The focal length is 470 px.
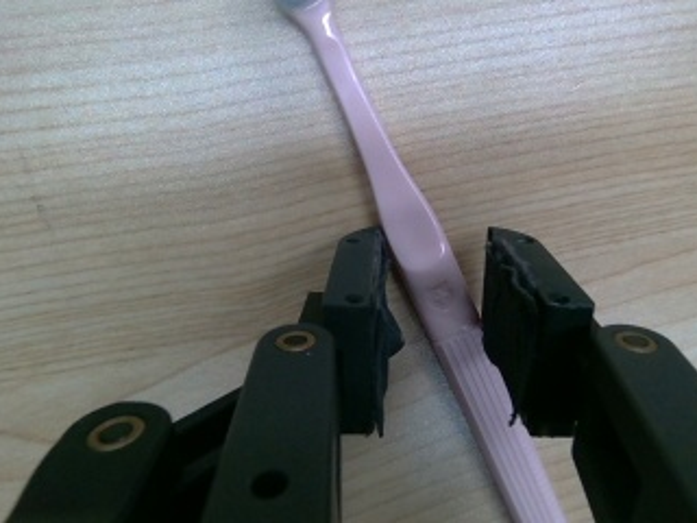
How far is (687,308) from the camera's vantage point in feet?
0.369

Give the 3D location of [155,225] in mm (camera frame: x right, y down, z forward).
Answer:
(-41, -8, 104)

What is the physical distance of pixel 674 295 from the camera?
11.2 centimetres

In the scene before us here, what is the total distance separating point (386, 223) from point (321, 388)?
39 mm

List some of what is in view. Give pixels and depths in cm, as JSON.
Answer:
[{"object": "pink toothbrush", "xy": [412, 223], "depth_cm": 8.9}]

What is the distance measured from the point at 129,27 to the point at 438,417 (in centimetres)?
10.9

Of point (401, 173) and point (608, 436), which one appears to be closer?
point (608, 436)

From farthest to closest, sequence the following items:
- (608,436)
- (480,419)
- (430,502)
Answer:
(430,502)
(480,419)
(608,436)

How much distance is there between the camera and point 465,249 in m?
0.100

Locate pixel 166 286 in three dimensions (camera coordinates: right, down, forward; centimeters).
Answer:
(-3.9, 0.5, 10.6)

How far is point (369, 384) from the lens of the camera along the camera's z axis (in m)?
0.073

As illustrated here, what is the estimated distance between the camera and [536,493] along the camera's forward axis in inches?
3.87

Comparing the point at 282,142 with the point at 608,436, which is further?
the point at 282,142

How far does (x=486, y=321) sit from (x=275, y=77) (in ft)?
0.215

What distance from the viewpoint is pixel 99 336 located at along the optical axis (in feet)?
0.355

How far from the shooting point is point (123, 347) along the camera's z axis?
10.9 centimetres

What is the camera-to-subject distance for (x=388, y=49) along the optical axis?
3.88 inches
